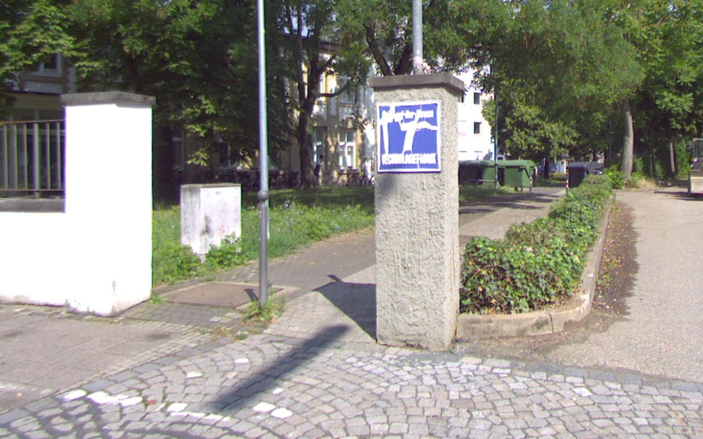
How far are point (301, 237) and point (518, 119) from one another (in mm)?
37797

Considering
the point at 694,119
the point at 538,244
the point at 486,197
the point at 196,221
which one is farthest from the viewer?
the point at 694,119

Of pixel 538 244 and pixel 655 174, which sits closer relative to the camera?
pixel 538 244

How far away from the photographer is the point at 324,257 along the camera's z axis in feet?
26.2

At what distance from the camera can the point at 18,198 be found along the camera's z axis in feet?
20.0

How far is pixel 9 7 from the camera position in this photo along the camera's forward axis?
1687 cm

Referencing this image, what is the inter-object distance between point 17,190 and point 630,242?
332 inches

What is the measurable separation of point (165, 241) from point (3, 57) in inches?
461

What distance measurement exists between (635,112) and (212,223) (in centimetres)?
3132

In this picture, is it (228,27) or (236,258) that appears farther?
(228,27)

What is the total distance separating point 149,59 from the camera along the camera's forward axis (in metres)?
14.8

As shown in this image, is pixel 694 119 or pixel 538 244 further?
pixel 694 119

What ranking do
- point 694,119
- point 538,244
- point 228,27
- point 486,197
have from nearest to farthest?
point 538,244 → point 228,27 → point 486,197 → point 694,119

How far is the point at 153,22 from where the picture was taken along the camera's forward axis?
48.9ft

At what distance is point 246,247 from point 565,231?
436 centimetres

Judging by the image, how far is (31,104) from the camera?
22495 mm

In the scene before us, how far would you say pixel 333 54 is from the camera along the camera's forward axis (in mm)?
32784

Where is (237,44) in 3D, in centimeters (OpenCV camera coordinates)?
(-236, -351, 1257)

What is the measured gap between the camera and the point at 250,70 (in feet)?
47.5

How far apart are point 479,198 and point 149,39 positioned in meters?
10.2

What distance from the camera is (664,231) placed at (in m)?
11.2

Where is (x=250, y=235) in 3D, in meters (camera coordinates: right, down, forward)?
(-1.49, 0.22, 9.19)

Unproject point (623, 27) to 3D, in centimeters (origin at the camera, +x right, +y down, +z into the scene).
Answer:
(1209, -821, 2523)
